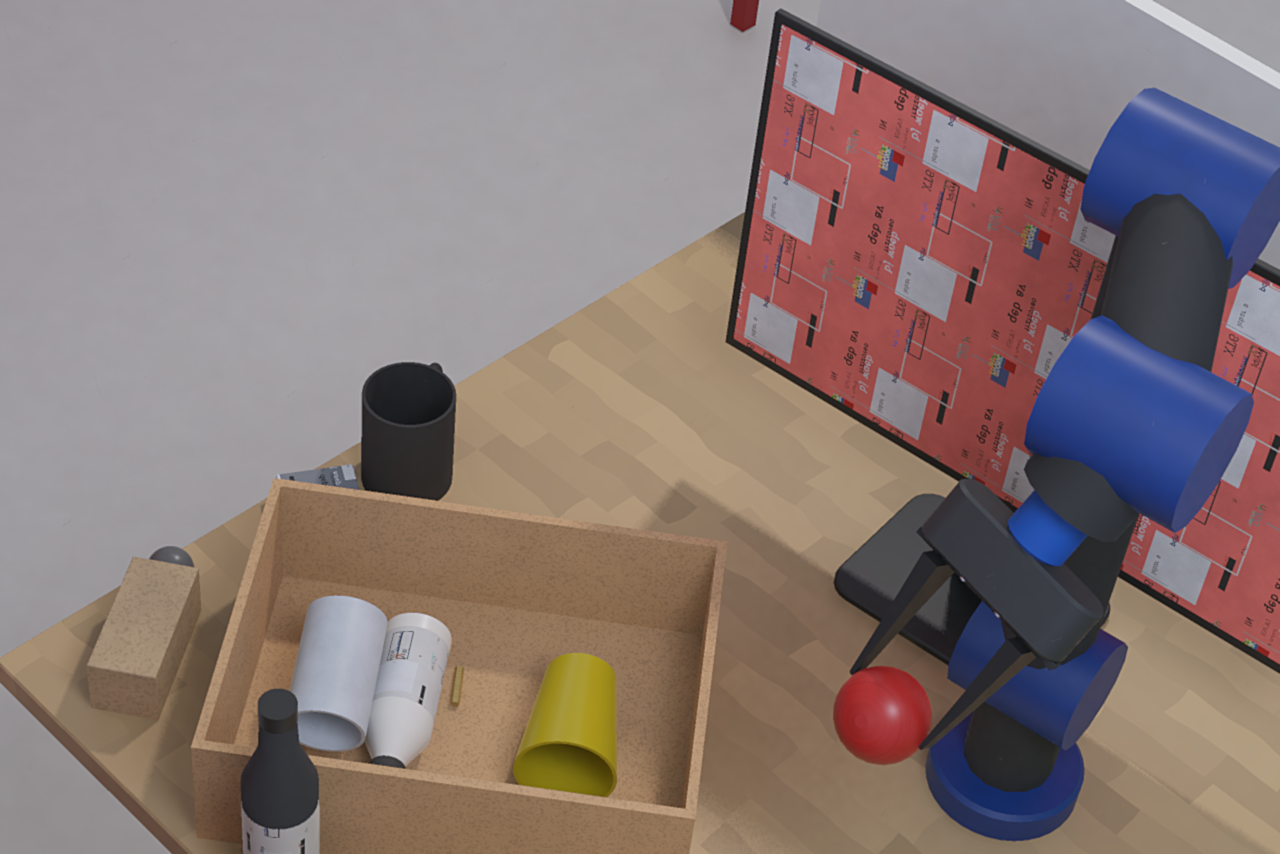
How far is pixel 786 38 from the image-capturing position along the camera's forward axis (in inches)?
80.87

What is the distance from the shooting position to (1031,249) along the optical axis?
2.002 meters

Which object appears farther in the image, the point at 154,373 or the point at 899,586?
the point at 154,373

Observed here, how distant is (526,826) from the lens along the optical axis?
1.957 metres

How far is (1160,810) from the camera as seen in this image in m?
2.124

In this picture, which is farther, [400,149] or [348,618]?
[400,149]

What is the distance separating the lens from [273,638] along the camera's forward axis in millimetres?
2171

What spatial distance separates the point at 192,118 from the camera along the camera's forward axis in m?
3.959

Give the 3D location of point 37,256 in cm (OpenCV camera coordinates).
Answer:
(-90.4, -25.6, 369.2)

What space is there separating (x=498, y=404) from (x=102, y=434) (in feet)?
3.935

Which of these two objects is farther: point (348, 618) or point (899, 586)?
point (899, 586)

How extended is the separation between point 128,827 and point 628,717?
1058mm

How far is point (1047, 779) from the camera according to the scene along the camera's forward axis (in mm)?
2093

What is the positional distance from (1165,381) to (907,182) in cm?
53.9

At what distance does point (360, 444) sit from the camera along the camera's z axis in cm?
235.5

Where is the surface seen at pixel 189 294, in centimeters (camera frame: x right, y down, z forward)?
(-67.0, -19.7, 366.1)

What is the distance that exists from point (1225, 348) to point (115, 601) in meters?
0.952
